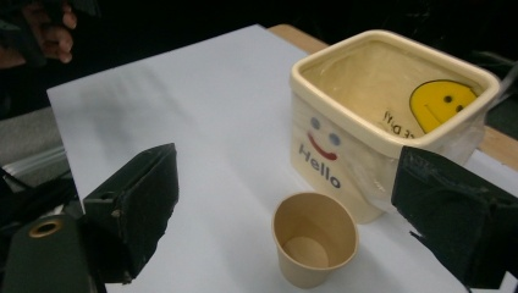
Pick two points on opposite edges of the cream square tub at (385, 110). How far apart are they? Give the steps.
Real size ~ 21.8 cm
Opposite edges: (365, 221), (412, 40)
Size in the image = sqrt((412 - 365)**2 + (221 - 40)**2) = 187 px
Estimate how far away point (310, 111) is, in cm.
27.6
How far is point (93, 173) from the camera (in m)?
0.371
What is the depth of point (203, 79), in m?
0.528
